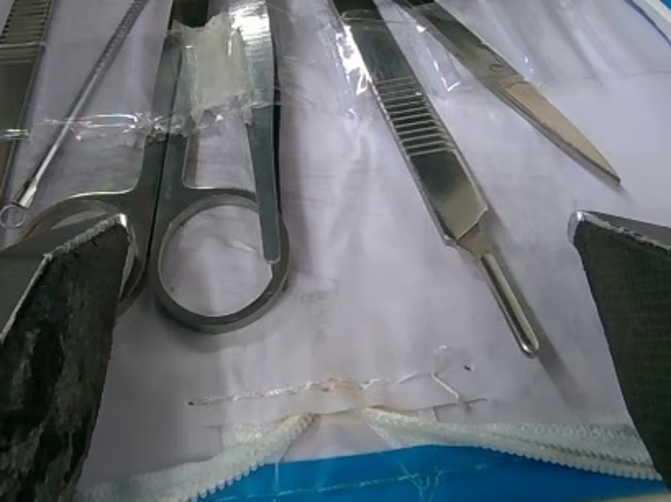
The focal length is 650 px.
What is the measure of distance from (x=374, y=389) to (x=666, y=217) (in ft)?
0.19

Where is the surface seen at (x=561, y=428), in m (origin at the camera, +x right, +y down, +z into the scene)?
(0.030, 0.023, 0.089)

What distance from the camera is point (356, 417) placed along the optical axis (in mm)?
89

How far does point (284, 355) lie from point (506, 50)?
8.2 cm

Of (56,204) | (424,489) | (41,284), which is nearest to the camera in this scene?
(41,284)

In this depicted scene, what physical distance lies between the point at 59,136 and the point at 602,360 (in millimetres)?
98

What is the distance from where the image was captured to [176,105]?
0.12m

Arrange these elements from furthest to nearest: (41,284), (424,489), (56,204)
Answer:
1. (56,204)
2. (424,489)
3. (41,284)

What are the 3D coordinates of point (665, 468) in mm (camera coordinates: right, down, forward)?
(40, 26, 83)

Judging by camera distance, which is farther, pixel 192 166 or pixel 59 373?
pixel 192 166

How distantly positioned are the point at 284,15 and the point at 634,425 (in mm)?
105

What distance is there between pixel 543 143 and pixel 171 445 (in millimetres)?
82

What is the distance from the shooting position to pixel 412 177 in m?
0.11

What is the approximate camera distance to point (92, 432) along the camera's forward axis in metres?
0.08

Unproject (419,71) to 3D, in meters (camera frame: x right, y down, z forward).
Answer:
(0.017, -0.037, 0.129)

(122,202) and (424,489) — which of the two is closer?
(424,489)

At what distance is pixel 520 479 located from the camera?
8.6 centimetres

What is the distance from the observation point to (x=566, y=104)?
0.408 ft

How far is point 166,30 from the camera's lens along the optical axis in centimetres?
13.5

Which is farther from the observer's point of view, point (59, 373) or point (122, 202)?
point (122, 202)

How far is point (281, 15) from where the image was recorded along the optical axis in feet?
0.46

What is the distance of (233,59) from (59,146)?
39 mm

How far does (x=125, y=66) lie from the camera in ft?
0.42
